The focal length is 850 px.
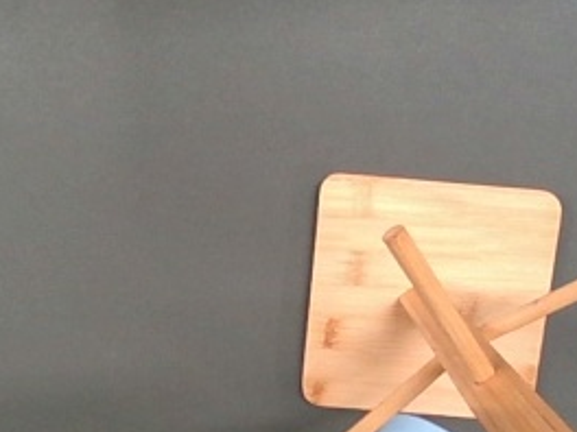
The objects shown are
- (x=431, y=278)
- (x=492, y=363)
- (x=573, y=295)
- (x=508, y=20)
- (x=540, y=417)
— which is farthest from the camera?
(x=508, y=20)

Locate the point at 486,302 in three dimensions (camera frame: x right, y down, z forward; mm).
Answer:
(135, 60, 579)

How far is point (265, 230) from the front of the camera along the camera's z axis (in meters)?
0.580

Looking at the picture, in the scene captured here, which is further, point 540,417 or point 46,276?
point 46,276

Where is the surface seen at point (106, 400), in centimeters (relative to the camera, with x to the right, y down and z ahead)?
(-13.0, 13.2, 59.0)

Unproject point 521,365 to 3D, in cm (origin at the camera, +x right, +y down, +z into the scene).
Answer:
(16.1, 10.4, 58.3)

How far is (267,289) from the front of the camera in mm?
584

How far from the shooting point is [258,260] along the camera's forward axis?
58.2 centimetres

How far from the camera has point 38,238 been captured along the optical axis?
22.74 inches

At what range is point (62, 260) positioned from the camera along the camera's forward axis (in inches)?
22.82

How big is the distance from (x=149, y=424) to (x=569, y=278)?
0.311 meters

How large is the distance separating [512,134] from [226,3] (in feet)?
0.682

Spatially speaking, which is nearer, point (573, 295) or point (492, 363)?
point (492, 363)

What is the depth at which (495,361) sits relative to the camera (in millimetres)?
366

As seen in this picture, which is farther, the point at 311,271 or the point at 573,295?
the point at 311,271

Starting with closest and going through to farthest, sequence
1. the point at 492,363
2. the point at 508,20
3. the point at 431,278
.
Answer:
the point at 431,278, the point at 492,363, the point at 508,20

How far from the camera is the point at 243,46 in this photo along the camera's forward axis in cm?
56.8

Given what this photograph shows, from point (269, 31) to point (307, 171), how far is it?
94 mm

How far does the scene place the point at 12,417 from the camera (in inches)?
23.23

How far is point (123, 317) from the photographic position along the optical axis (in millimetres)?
584

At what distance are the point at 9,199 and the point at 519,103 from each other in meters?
0.348

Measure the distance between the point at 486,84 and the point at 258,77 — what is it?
15.0cm

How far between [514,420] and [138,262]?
0.332 metres
